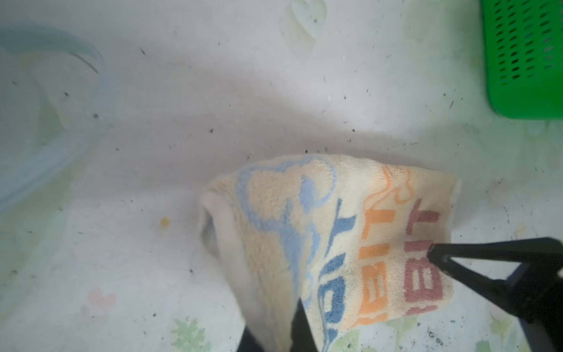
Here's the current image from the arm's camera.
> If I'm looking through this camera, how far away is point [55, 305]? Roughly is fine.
13cm
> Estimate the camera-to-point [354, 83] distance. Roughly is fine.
20cm
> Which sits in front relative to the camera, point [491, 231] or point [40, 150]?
Point [40, 150]
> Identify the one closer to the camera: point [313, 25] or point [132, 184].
Point [132, 184]
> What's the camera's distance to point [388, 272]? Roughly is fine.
19cm
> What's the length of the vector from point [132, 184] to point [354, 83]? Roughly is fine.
20cm
